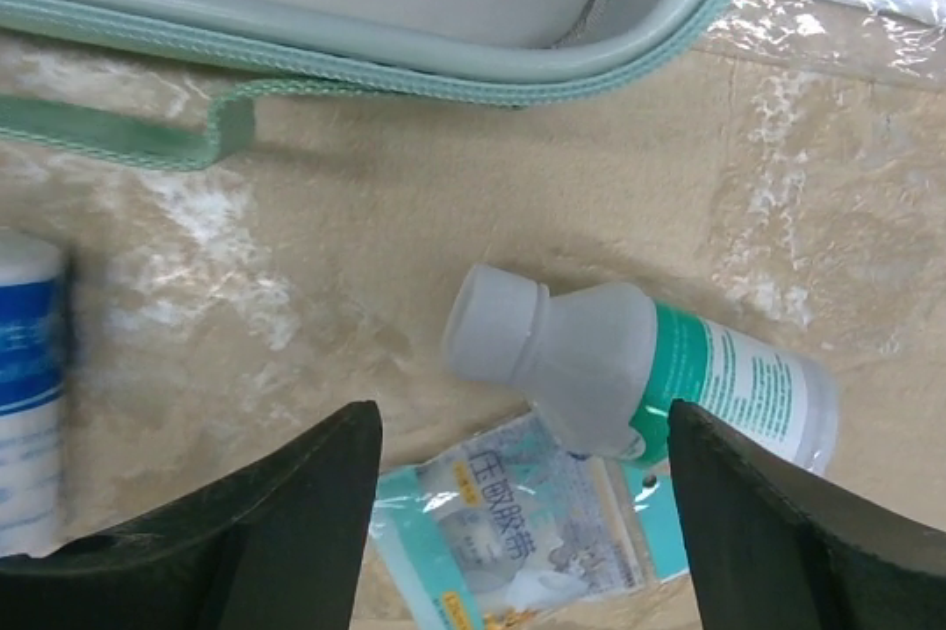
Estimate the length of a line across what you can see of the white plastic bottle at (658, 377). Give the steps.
Real size ≈ 10.1 cm
Edge pixels: (445, 341), (836, 407)
Size in pixels = √((836 - 445)² + (407 - 341)²) = 397 px
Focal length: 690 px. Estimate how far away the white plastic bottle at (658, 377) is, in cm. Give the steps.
Depth = focal length · real size / size in pixels = 690 · 10.1 / 397 = 17.6 cm
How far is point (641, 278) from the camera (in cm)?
20.0
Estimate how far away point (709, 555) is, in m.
0.119
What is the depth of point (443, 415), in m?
0.207
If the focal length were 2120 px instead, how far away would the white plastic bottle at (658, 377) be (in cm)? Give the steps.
Depth = focal length · real size / size in pixels = 2120 · 10.1 / 397 = 53.9 cm
